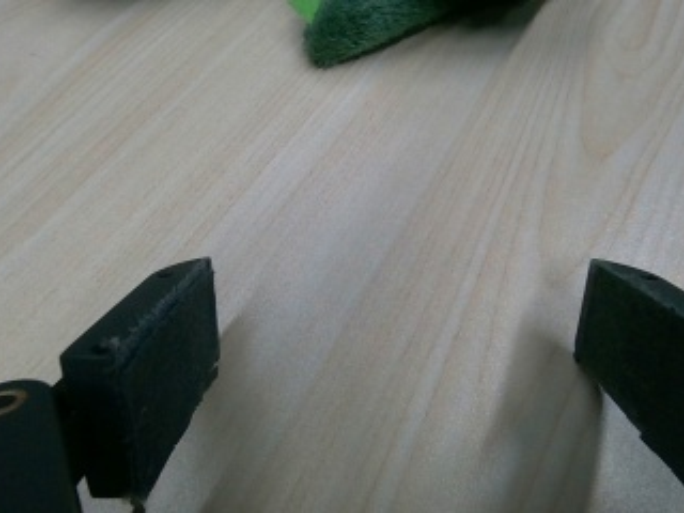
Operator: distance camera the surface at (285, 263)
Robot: 11.5 cm
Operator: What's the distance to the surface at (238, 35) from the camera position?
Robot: 15.5 cm
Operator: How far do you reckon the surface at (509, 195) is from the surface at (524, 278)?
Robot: 2.4 cm
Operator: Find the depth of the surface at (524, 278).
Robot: 11.1 cm
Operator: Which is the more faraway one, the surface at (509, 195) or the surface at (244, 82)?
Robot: The surface at (244, 82)
